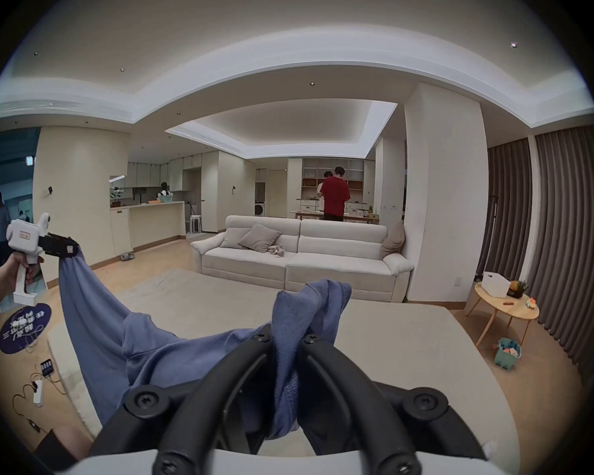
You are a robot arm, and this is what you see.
Is the camera closer to the point at x=415, y=305 than to the point at x=407, y=187?
Yes

In this photo, does the point at x=193, y=289 lie less than 2 meters from the point the shot was taken from?
Yes

So how far away from us is the point at x=141, y=152 in this picture (m)?
3.39 meters

Who's farther from the camera here, the point at x=210, y=141 or the point at x=169, y=262?
The point at x=210, y=141

i need the depth for the point at x=233, y=243
Report lengths in m.
2.43 meters

How long would a straight line from the point at x=407, y=187 to the point at x=233, y=243 be (m)?
2.32 meters

